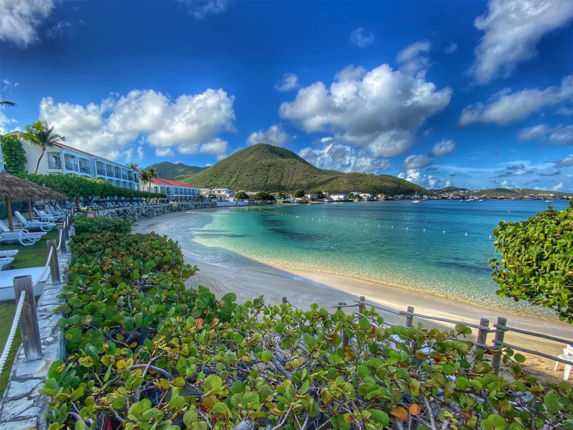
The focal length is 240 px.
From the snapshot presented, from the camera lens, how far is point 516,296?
4.58 m

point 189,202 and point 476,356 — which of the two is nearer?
point 476,356

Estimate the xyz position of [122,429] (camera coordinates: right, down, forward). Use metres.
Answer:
(-1.27, 1.66, 1.83)

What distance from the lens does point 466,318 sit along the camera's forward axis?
24.9 ft

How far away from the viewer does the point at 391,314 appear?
762 centimetres

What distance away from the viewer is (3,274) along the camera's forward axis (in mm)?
5453

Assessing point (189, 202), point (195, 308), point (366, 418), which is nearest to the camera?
point (366, 418)

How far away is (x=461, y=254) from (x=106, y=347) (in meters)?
20.8

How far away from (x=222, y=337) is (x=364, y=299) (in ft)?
8.96

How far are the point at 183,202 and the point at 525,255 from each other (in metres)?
62.6

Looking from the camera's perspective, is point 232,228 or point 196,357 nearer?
point 196,357

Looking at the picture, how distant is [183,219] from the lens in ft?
118

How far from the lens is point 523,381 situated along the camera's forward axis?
1914mm

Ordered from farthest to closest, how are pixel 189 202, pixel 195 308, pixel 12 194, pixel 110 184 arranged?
pixel 189 202
pixel 110 184
pixel 12 194
pixel 195 308

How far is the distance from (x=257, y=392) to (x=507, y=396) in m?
1.81

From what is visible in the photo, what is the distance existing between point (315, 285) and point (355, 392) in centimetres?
859

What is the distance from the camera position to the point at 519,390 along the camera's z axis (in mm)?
1613

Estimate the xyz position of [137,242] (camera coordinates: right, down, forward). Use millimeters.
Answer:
(-3886, 730, 6152)

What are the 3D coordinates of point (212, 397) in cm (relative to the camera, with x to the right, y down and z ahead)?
(-50, 124, 160)

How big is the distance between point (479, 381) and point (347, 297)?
24.6ft

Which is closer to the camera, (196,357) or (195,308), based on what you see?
(196,357)

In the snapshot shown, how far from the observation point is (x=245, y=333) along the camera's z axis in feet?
8.73

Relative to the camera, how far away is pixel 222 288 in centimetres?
894
